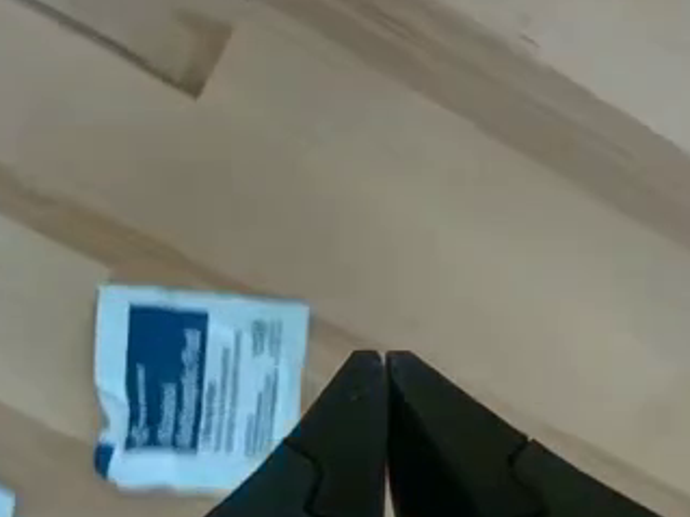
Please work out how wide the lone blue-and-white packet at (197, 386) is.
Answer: Approximately 5 centimeters.
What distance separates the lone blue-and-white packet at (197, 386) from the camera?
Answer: The camera is 17 centimeters from the lone blue-and-white packet at (197, 386).
